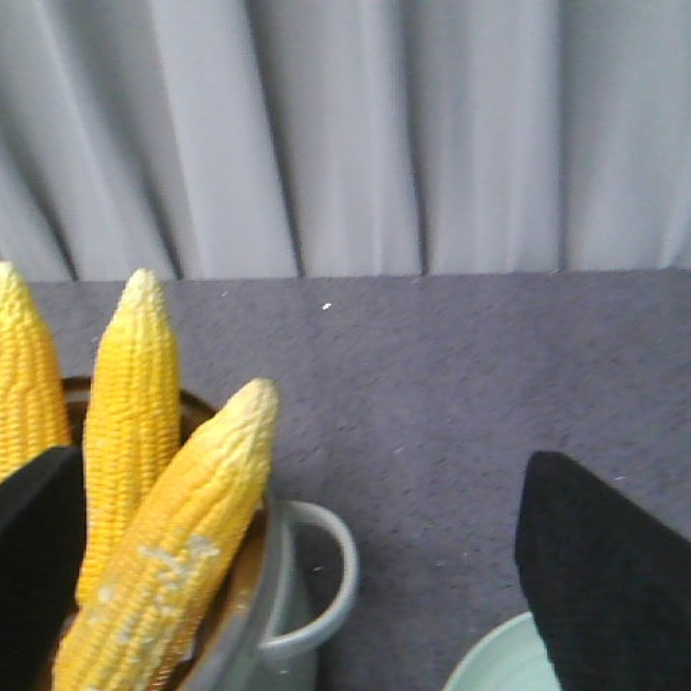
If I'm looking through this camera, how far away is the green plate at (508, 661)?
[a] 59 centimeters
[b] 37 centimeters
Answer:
b
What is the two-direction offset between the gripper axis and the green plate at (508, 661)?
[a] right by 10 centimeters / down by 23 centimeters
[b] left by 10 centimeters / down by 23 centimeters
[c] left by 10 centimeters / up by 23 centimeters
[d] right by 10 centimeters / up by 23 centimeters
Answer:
a
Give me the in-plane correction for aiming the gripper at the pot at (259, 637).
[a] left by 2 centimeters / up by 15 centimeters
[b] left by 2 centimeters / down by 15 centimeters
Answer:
b
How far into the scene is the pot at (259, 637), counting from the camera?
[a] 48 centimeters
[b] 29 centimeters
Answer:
b
